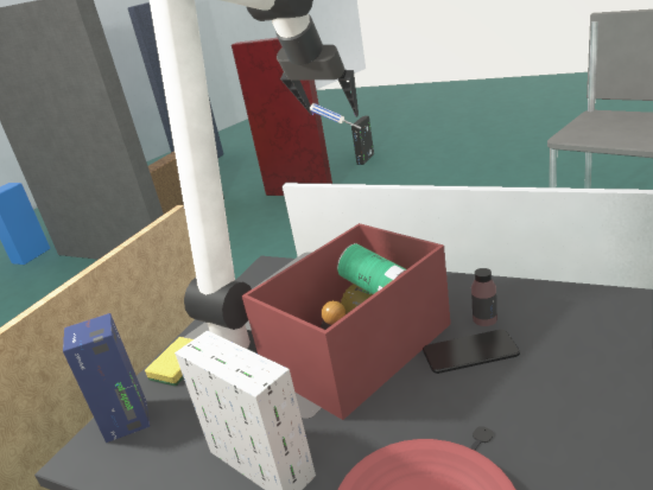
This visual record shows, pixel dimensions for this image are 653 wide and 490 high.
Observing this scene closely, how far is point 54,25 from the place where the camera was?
96.07 inches

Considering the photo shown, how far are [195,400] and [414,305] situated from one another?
0.394 meters

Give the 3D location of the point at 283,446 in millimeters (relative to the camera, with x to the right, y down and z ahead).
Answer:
(-57, 266, 763)

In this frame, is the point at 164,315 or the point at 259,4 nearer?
the point at 259,4

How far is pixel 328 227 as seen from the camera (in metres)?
1.574

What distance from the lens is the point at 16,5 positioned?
97.48 inches

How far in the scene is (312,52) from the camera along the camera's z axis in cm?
110.5

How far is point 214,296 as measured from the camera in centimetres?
99.5

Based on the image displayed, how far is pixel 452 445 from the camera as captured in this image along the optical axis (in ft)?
2.657

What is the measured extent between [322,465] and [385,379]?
0.640 ft

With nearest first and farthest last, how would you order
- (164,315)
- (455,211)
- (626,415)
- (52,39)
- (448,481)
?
(448,481) < (626,415) < (455,211) < (164,315) < (52,39)

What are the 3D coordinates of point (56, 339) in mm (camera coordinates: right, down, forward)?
(-561, 198, 1198)

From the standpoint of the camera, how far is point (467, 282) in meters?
1.210

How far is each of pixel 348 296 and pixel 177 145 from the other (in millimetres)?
410

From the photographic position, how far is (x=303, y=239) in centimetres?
163.2

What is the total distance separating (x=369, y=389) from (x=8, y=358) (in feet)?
2.289

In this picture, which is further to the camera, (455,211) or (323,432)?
(455,211)

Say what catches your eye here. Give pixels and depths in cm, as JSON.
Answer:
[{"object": "box", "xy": [248, 413], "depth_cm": 74.0}, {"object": "can", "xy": [367, 268], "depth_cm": 100.8}, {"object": "phone", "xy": [470, 351], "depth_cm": 100.4}]
